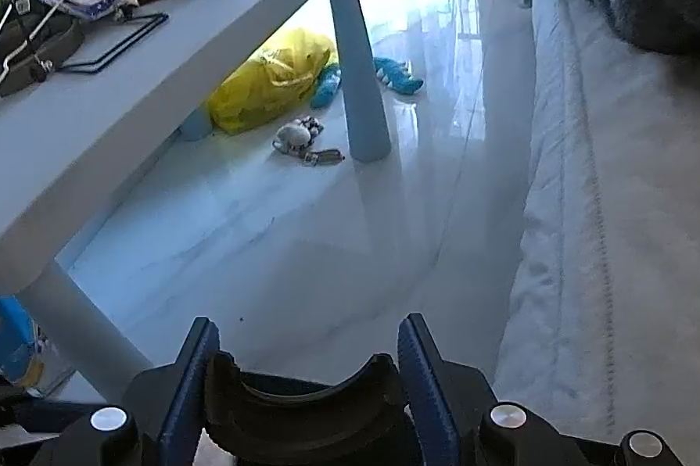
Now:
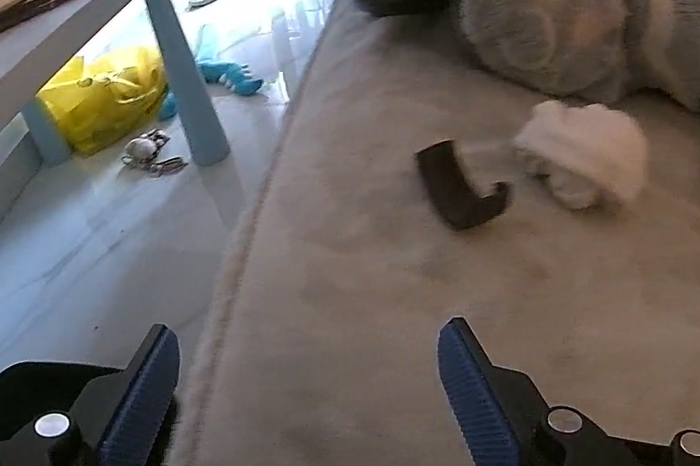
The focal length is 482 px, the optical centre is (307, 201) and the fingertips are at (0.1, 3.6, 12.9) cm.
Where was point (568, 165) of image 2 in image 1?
out of view
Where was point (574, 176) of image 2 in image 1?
out of view
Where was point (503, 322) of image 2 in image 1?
out of view
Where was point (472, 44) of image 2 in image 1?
out of view
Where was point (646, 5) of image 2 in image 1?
out of view
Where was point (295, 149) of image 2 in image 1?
[614, 185]
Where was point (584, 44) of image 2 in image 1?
out of view
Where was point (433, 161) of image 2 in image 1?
out of view
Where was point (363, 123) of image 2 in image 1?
[683, 169]
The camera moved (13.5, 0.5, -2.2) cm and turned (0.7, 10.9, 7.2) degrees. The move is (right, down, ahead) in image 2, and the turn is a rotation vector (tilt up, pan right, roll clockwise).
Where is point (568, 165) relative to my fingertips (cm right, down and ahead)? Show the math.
Same point in image 1: out of view, so can't triangulate
Depth ≈ 18.1 cm
Right of the camera ≈ 11.0 cm
Down from the camera ≈ -1.5 cm
Offset = (right, down, depth) − fingertips = (11.0, -1.5, 18.1) − (0.1, 3.6, 12.9) = (10.9, -5.1, 5.2) cm
Between the fingers? no
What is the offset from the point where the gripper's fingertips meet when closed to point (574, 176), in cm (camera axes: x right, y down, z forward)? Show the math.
Same point in image 1: out of view, so can't triangulate
Depth ≈ 18.4 cm
Right of the camera ≈ 11.5 cm
Down from the camera ≈ -1.1 cm
Offset = (right, down, depth) − fingertips = (11.5, -1.1, 18.4) − (0.1, 3.6, 12.9) = (11.4, -4.7, 5.5) cm
Between the fingers? no
